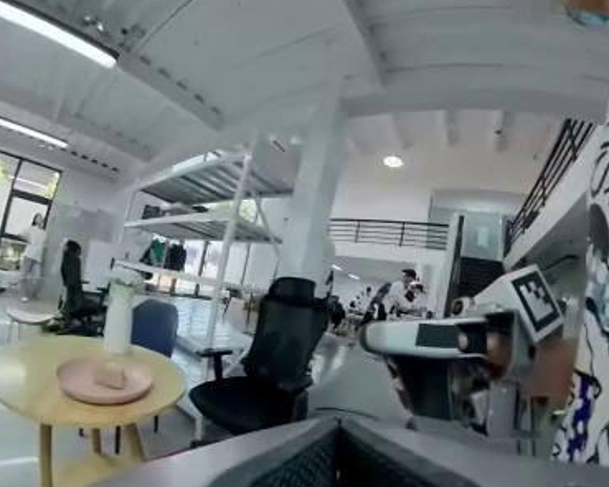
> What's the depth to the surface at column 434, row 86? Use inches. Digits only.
63.7
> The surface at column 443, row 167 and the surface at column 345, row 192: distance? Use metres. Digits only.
3.332
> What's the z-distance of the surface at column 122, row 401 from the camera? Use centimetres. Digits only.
43.8
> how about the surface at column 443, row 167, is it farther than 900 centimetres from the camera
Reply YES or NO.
NO
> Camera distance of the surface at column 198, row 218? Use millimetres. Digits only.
1709
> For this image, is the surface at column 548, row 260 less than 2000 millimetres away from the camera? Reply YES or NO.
NO
